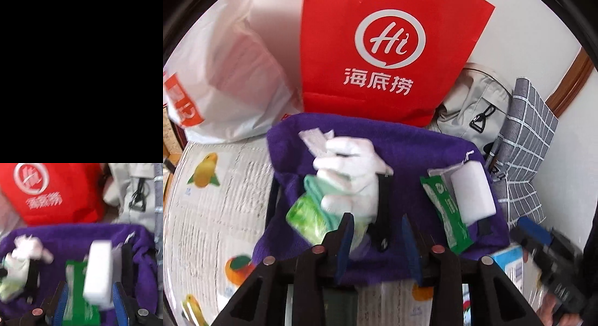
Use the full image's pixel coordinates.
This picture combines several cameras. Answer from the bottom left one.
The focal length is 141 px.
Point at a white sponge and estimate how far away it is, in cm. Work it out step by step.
Location: (99, 273)
Edge pixels: (85, 275), (112, 275)
Apparent span = 112 - 85 = 27 px
Real span ~ 3.4 cm
Distance from the camera = focal length * real span / apparent span = 141 * 3.4 / 27 = 17.8 cm
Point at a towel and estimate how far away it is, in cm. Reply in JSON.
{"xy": [64, 240], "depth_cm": 31.1}
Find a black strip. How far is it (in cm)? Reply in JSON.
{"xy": [127, 263], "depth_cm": 22.2}
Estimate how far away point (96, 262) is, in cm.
18.5
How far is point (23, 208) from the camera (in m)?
0.33
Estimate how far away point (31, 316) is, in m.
0.07
